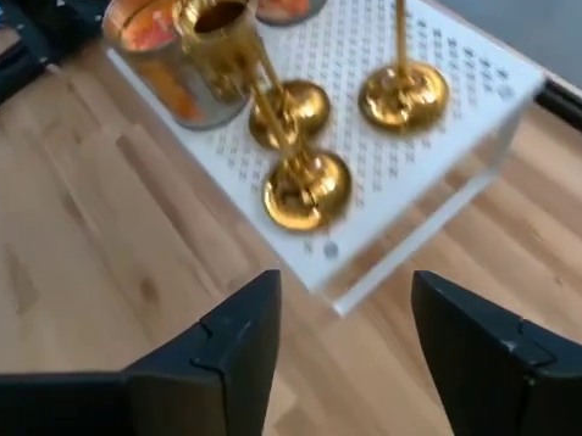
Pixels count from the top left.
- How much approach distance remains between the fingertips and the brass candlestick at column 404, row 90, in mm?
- 201 mm.
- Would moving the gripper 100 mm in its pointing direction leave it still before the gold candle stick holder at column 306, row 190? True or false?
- True.
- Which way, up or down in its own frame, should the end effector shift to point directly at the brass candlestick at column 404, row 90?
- Up.
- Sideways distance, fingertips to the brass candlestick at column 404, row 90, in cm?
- 5.2 cm to the right.
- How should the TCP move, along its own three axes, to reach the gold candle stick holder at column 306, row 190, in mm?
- 18 mm to the left, 22 mm down, 163 mm forward.
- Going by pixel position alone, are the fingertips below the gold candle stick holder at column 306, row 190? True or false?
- True.
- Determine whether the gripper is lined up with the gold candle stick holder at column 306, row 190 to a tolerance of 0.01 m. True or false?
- False.
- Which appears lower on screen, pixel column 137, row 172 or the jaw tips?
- The jaw tips.
